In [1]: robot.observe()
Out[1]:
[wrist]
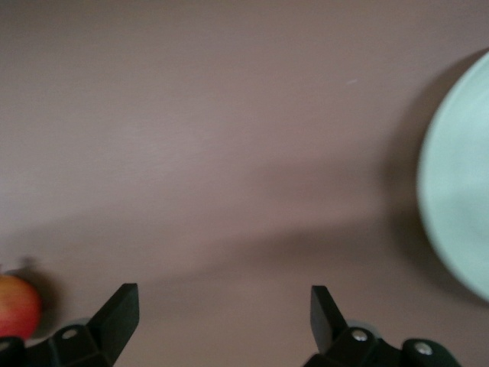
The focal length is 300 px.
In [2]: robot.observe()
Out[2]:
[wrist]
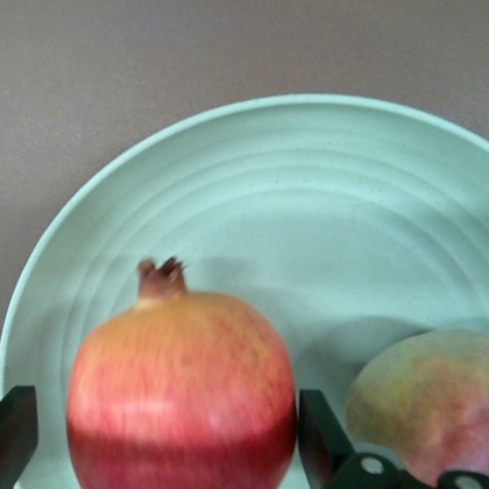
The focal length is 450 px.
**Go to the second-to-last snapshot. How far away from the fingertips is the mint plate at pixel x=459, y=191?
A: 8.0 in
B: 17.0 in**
A

